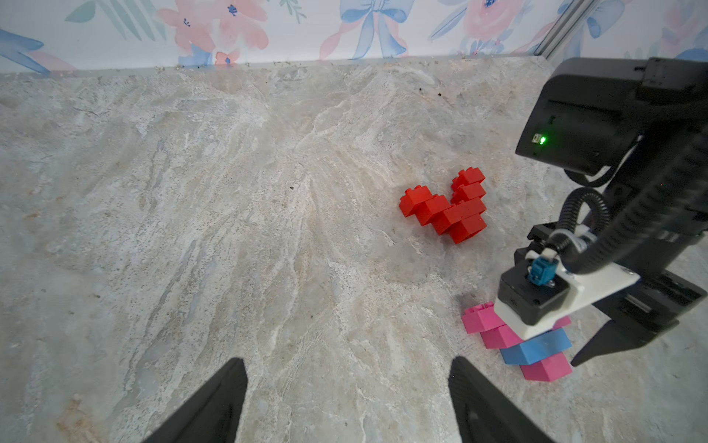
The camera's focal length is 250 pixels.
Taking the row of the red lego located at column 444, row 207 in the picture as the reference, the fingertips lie below it.
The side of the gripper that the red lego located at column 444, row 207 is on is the right.
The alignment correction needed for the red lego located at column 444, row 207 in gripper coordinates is 122 mm right and 35 mm down.
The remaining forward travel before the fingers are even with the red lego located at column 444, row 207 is 230 mm.
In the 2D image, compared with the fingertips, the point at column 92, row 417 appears lower.
